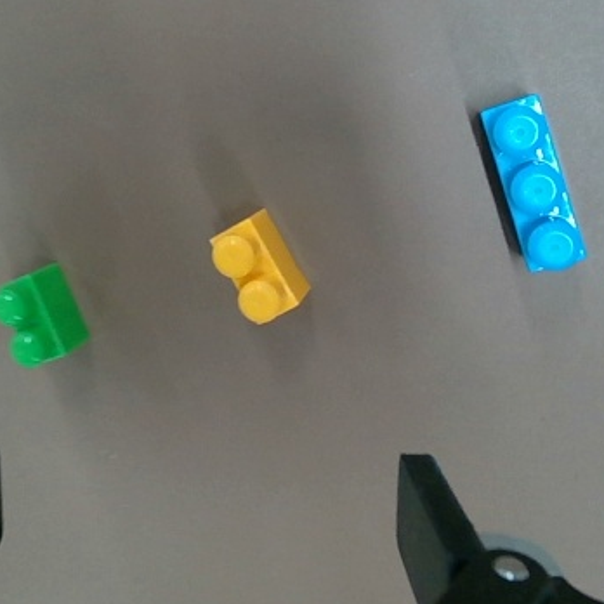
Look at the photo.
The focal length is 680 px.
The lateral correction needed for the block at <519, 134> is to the right.
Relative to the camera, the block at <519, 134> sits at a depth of 348 millimeters.
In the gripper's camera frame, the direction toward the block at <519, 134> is up.
